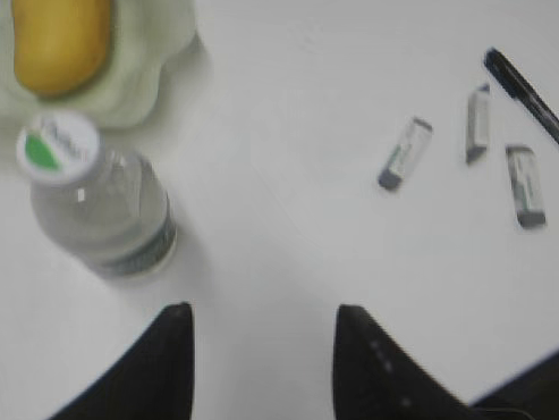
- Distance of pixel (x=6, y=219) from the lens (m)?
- 0.366 metres
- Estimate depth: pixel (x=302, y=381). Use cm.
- 35.2 centimetres
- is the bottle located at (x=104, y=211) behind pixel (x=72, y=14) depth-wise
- no
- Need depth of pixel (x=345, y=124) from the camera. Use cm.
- 41.1 centimetres
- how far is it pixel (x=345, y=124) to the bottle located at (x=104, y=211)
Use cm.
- 21.9 centimetres
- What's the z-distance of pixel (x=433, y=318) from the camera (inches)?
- 14.7 inches
